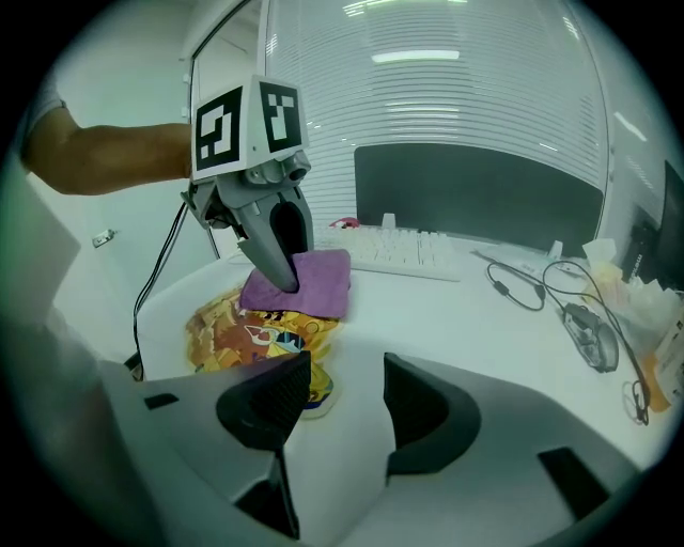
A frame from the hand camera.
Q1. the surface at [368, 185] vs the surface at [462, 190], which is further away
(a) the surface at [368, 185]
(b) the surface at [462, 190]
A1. a

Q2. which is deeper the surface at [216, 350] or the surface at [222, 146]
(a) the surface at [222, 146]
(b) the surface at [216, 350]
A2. b

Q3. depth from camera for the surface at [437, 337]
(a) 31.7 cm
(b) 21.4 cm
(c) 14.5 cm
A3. c

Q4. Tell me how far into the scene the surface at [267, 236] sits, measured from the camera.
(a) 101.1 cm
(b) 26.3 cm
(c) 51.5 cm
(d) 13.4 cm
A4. d

